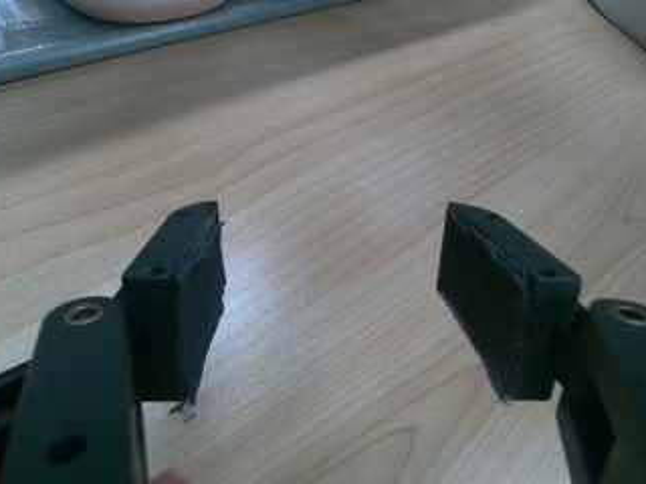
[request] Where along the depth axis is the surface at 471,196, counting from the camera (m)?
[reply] Roughly 0.218 meters.
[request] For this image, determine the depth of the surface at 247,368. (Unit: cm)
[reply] Roughly 14.6 centimeters.
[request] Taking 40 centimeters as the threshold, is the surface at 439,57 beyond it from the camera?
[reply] No.
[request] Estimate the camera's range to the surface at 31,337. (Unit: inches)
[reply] Roughly 5.1 inches.
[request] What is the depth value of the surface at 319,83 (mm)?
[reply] Roughly 227 millimeters.
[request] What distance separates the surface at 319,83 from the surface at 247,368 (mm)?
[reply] Roughly 150 millimeters.
